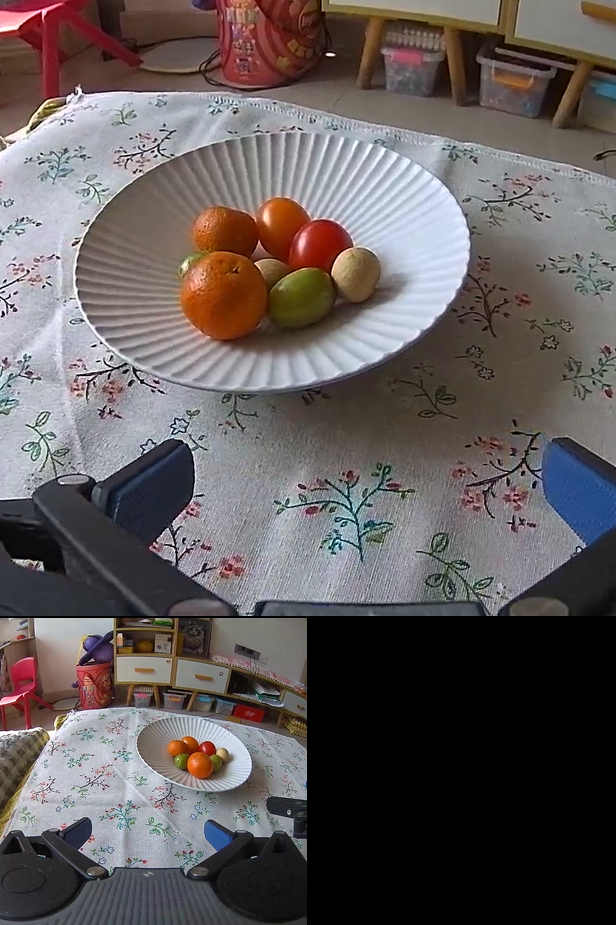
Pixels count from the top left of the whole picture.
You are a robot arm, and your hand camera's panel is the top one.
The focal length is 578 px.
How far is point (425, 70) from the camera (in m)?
1.179
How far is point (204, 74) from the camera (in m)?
1.306
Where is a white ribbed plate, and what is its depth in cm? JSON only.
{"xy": [373, 188], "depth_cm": 34.5}
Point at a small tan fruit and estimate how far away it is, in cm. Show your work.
Location: (355, 275)
Opposite edges: (347, 248), (368, 298)
Apparent size = sqrt((368 - 347)^2 + (298 - 248)^2) = 54 px
Real size: about 2.7 cm
Distance = focal length * real size / apparent size = 578 * 2.7 / 54 = 28.9 cm
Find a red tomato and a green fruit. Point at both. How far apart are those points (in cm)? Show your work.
Red tomato: pixel (320, 244), depth: about 29.6 cm
Green fruit: pixel (301, 298), depth: about 27.4 cm
Difference across the image: about 2.9 cm
Depth difference = 29.6 - 27.4 = 2.2 cm
Distance = sqrt(difference across the image^2 + depth difference^2) = sqrt(2.9^2 + 2.2^2) = 3.6 cm
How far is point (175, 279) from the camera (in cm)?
30.5
